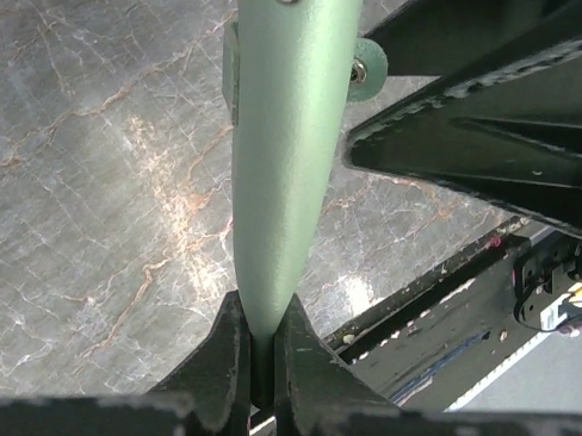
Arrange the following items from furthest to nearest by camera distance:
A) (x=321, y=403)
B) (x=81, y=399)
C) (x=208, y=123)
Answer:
1. (x=208, y=123)
2. (x=321, y=403)
3. (x=81, y=399)

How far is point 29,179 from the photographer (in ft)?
0.790

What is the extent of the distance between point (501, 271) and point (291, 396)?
44.0cm

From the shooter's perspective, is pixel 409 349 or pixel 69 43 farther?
pixel 409 349

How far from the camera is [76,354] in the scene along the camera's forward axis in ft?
0.896

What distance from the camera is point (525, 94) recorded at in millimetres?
132

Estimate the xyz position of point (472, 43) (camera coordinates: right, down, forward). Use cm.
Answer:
(6.2, -6.0, 18.1)

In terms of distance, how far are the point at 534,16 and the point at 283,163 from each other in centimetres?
12.5

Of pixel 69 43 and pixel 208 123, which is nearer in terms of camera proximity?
pixel 69 43

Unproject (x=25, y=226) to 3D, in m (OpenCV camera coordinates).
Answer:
(-0.129, 0.004, 0.245)

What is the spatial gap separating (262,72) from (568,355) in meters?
0.617

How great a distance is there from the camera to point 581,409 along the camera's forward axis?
63.7 cm

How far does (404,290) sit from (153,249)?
0.211 m

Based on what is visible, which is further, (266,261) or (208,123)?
(208,123)

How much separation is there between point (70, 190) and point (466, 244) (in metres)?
0.319

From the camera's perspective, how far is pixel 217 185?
296 mm

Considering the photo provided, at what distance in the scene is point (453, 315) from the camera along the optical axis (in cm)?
44.9

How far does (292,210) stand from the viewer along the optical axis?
0.320 ft

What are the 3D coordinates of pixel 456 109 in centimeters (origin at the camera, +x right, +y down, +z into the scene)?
(4.3, -2.9, 13.8)

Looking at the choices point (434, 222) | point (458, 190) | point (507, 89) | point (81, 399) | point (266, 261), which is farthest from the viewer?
point (434, 222)

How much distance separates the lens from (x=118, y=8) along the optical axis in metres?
0.246

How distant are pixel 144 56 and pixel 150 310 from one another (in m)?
0.138

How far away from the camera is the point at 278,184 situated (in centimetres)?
9.4
